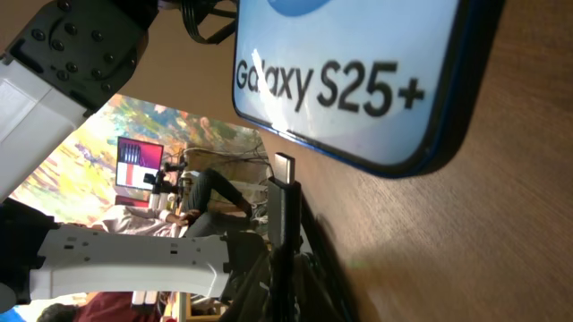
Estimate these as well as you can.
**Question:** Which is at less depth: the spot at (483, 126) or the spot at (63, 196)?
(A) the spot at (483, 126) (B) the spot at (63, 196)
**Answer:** A

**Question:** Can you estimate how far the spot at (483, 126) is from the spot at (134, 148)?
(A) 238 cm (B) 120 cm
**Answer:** A

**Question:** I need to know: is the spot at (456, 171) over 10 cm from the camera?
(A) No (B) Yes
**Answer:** B

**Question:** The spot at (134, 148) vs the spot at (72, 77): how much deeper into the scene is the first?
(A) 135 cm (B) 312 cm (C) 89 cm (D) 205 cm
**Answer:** D

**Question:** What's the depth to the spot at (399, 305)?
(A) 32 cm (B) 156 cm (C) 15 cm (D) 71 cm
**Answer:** A

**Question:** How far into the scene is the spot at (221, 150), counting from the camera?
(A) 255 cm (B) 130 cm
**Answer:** A

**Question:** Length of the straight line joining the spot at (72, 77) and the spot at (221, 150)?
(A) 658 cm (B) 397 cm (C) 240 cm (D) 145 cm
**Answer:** C

